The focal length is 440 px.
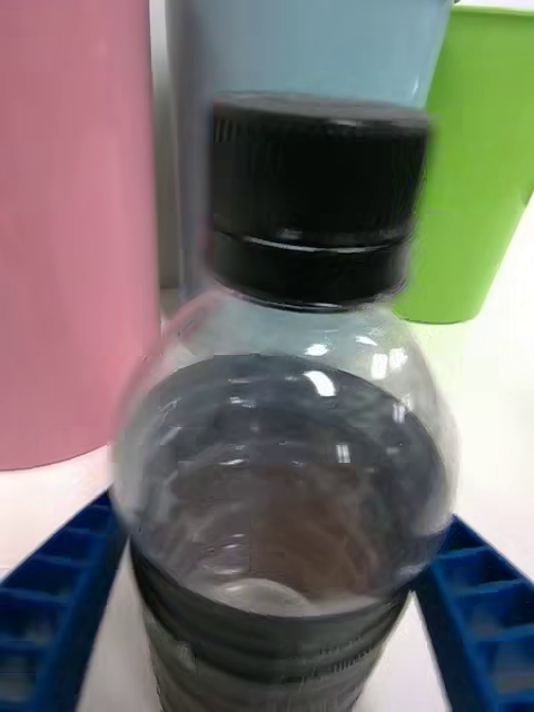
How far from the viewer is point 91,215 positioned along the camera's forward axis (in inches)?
6.95

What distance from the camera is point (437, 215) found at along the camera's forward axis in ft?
1.085

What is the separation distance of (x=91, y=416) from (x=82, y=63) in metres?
0.154

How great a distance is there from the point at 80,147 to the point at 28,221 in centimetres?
3.4

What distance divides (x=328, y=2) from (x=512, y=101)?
0.574 feet

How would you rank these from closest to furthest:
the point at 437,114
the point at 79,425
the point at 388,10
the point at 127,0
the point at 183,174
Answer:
1. the point at 127,0
2. the point at 388,10
3. the point at 79,425
4. the point at 183,174
5. the point at 437,114

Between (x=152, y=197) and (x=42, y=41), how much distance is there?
0.279ft

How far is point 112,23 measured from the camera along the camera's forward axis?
153 millimetres

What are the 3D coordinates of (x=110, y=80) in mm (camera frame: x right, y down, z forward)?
(-57, -103, 161)

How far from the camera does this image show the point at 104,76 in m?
0.157

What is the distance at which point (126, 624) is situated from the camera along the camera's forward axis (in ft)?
0.552

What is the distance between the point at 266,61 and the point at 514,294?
369mm

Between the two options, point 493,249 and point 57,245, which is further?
point 493,249

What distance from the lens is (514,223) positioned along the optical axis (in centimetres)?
34.9

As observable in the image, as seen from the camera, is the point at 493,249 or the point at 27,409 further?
the point at 493,249

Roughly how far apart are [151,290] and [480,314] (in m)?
0.315

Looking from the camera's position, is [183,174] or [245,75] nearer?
[245,75]

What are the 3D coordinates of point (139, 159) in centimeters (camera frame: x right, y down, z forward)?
(-5.6, -8.8, 19.3)

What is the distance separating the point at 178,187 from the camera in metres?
0.269

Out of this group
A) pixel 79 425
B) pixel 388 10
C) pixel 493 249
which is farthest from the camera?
pixel 493 249

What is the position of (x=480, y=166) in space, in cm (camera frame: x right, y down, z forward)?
(15.3, -13.7, 31.0)

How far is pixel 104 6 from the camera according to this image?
147 mm

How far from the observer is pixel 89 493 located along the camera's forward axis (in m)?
0.216
